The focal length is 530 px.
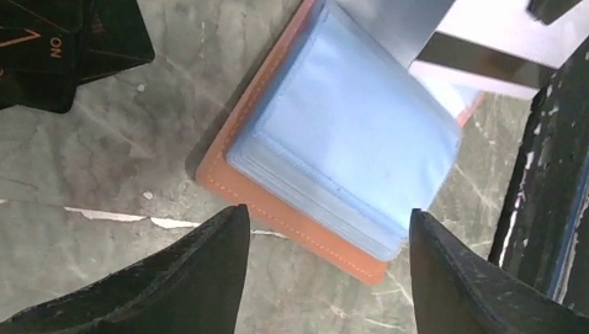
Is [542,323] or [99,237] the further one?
[99,237]

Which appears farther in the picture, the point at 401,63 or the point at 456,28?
the point at 401,63

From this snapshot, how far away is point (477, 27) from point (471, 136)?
9.0 cm

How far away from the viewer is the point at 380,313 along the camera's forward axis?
25.7cm

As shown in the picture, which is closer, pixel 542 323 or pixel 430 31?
pixel 542 323

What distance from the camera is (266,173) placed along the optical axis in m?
0.20

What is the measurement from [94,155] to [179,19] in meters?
0.05

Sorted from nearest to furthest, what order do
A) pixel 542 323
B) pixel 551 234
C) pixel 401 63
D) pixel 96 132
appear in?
pixel 542 323 < pixel 96 132 < pixel 401 63 < pixel 551 234

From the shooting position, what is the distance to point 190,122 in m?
0.19

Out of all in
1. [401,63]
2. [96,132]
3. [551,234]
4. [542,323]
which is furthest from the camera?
[551,234]

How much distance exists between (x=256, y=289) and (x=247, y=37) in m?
0.10

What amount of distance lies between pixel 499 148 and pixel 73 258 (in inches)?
8.28

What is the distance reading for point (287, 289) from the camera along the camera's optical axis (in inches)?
8.86

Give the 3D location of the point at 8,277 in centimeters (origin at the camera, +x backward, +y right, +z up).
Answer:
(-17.1, -8.6, -3.4)

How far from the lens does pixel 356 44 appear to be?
8.07 inches

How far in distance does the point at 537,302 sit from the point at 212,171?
5.16 inches

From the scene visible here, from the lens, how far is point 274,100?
0.19 metres

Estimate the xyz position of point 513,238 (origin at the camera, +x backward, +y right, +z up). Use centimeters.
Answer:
(-29.8, 12.7, -4.1)

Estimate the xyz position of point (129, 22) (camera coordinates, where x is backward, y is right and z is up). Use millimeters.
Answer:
(-172, -51, 45)

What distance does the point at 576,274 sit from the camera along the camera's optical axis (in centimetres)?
33.6

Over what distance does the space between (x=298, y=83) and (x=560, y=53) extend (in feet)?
0.38

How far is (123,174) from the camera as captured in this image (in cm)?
18.2

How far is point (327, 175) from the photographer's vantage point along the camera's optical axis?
0.683ft
